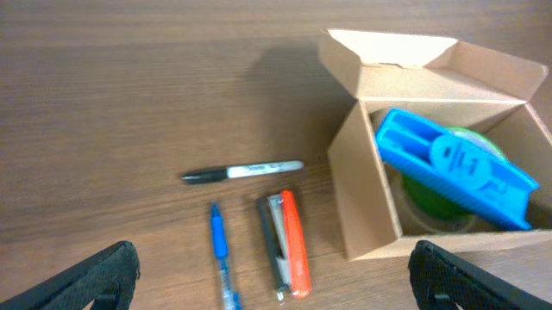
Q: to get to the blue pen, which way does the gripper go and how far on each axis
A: You'd move 4.2 cm left, 15.8 cm down and 10.3 cm forward.
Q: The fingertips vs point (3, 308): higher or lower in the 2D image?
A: In the 2D image, the fingertips appear higher than point (3, 308).
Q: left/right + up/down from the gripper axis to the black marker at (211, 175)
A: Aligning the claw with the black marker at (211, 175) in gripper coordinates takes 7.1 cm left and 8.2 cm down.
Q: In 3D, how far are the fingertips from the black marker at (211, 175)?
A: My estimate: 22.3 cm.
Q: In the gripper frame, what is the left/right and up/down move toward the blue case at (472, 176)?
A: The in-plane displacement from the gripper axis to the blue case at (472, 176) amounts to 16.9 cm right and 5.0 cm down.
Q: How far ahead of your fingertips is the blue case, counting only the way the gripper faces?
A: About 13.7 cm along the axis.
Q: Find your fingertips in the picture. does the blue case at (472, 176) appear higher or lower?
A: In the picture, the blue case at (472, 176) appears higher than the fingertips.
